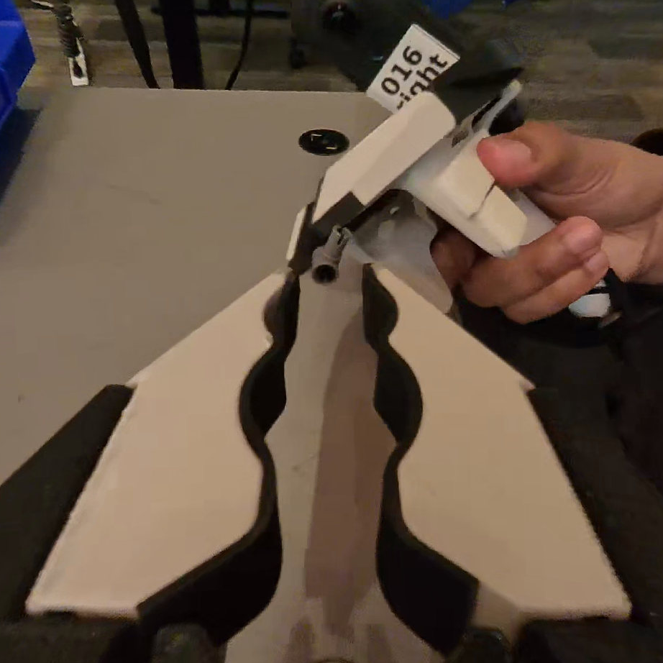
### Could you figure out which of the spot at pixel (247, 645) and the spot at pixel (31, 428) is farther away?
the spot at pixel (31, 428)

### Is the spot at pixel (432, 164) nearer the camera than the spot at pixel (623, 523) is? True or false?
false

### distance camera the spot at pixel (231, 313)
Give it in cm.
roughly 11.5 cm

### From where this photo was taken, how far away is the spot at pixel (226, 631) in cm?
roughly 7.2 cm

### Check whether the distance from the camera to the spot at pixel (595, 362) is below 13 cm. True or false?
false

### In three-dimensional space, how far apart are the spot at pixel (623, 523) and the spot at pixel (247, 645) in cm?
roughly 15.3 cm

